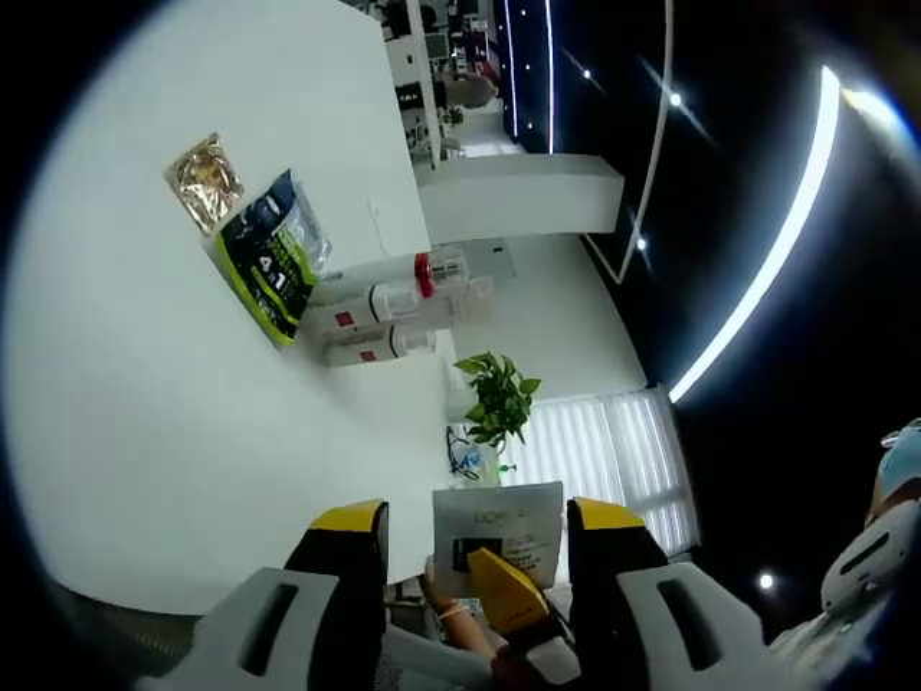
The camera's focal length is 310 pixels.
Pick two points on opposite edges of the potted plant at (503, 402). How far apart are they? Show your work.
Physical size ~ 33.1 cm
Edges: (494, 356), (509, 433)
Apparent size = sqrt((509 - 494)**2 + (433 - 356)**2) = 78 px
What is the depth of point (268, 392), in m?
0.199
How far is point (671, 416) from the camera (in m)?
2.519
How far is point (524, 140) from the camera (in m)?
4.830
